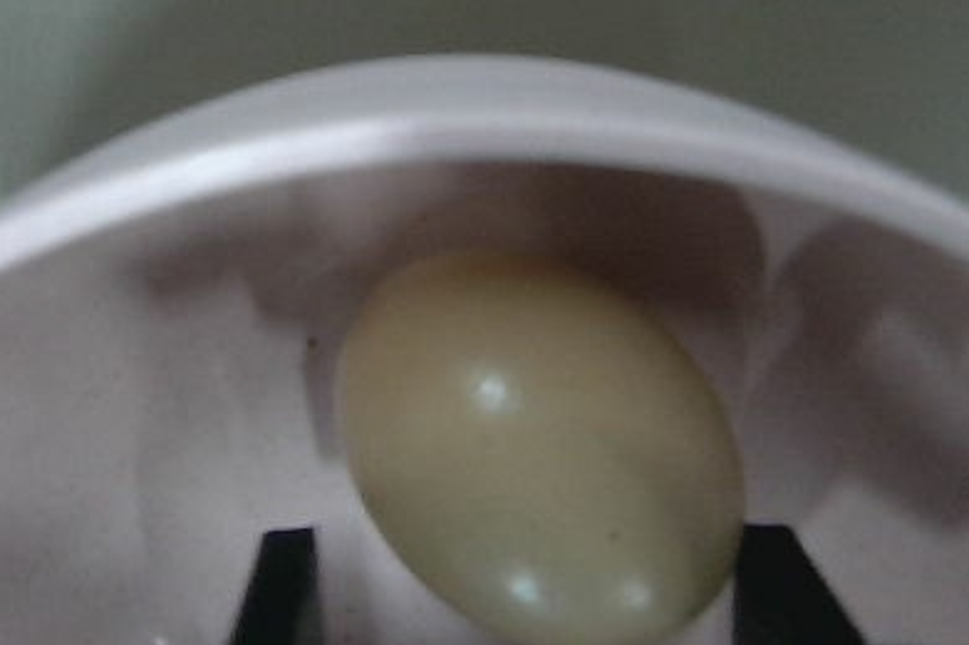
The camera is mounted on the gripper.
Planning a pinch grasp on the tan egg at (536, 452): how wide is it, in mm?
Around 52 mm, I'd say.
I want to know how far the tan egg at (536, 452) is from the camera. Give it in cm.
It's 12.4 cm away.
